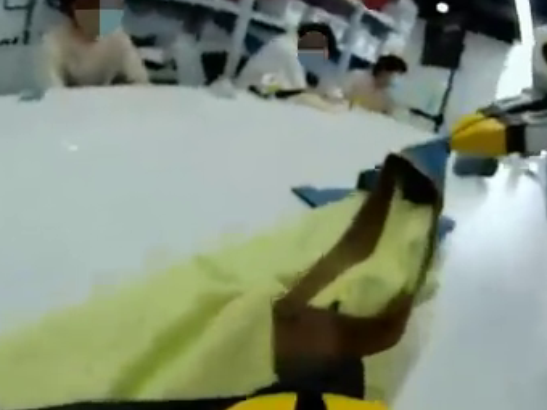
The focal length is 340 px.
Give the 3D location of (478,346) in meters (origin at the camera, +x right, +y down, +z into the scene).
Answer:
(0.154, 0.104, 0.208)

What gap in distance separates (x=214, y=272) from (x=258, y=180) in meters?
0.210

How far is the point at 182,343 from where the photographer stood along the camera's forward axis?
0.164 metres

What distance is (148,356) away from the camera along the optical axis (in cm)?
15.1

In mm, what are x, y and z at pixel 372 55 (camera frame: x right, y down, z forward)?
(1192, -1921, 3917)

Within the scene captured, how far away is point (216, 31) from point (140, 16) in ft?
2.509

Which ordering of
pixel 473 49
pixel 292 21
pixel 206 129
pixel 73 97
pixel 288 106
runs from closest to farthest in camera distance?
pixel 206 129 → pixel 73 97 → pixel 288 106 → pixel 292 21 → pixel 473 49

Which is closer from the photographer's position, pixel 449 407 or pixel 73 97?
pixel 449 407

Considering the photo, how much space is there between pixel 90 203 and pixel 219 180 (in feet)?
0.500

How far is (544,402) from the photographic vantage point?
15.5cm

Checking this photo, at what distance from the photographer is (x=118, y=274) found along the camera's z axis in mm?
209

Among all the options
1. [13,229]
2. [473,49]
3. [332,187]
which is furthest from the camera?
[473,49]

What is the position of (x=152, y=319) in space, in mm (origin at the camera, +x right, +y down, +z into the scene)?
(-68, 60, 172)

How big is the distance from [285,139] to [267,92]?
2.123ft

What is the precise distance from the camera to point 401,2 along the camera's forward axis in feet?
13.478

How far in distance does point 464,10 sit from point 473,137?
18.122 ft

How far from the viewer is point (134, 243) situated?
24.6 centimetres

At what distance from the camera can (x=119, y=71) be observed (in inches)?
48.42

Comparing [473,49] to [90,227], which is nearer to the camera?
[90,227]

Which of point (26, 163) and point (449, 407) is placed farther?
point (26, 163)

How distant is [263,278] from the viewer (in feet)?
0.724

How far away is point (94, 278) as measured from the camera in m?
0.199

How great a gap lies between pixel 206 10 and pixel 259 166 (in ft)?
9.377
